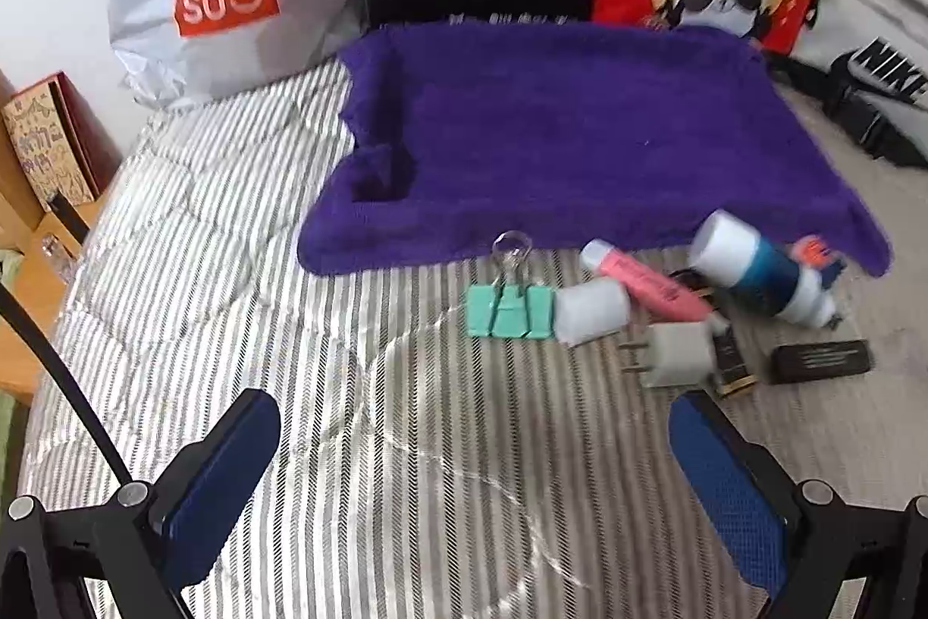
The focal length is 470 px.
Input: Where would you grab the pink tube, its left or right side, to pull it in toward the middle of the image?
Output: left
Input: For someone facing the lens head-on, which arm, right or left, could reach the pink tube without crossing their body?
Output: left
